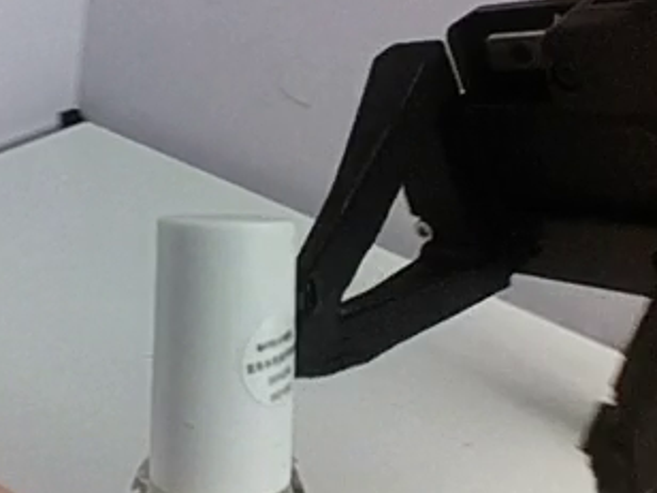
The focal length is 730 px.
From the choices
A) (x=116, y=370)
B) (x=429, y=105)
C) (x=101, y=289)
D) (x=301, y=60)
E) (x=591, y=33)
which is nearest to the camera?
(x=591, y=33)

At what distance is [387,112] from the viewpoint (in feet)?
0.50

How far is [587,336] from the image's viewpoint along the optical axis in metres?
0.72

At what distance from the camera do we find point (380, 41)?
2.353 feet

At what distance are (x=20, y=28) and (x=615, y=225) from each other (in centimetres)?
77.9

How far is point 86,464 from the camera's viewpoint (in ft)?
1.41

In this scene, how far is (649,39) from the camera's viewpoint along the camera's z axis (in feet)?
0.42

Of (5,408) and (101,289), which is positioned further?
(101,289)

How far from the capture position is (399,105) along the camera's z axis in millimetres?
152

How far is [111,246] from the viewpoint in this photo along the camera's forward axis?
0.65 meters

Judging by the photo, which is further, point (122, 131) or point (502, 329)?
point (122, 131)

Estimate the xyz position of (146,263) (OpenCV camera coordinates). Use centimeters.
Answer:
(-16.4, 1.6, 64.0)

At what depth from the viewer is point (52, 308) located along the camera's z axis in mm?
553

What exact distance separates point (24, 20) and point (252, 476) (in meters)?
0.82

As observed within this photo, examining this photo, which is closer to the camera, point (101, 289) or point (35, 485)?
point (35, 485)

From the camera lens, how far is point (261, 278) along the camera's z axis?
2.94 inches

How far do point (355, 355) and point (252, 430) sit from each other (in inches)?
2.82

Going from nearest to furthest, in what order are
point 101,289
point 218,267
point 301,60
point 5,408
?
point 218,267 → point 5,408 → point 101,289 → point 301,60

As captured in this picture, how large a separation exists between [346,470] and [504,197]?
35.0 cm

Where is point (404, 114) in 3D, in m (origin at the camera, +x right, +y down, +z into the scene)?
(0.016, -0.028, 0.151)

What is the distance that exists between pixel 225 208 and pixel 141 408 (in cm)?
31.6

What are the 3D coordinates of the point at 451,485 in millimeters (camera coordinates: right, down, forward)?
(89, 168, 491)

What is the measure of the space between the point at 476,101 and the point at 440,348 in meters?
0.48
